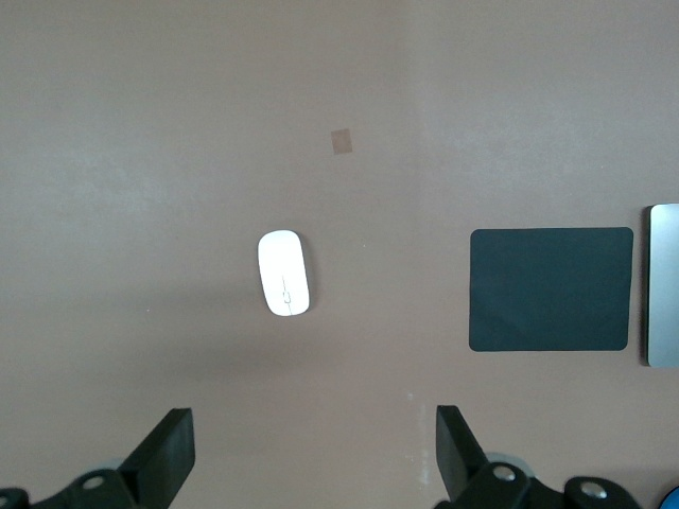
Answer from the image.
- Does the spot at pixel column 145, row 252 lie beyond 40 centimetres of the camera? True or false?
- True
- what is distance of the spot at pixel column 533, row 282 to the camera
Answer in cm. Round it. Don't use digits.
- Fifty-three centimetres
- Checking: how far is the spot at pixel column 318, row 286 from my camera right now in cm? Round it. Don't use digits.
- Fifty-five centimetres
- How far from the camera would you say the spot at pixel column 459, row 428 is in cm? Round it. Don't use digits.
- Thirteen centimetres
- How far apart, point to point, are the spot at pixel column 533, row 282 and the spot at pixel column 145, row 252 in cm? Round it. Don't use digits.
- Fifty-two centimetres
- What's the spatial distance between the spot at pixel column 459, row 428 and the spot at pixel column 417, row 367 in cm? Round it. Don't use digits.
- Forty-four centimetres
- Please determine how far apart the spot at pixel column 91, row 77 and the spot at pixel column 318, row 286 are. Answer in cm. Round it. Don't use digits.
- Forty centimetres
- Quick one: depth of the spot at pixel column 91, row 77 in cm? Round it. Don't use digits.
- Fifty-three centimetres
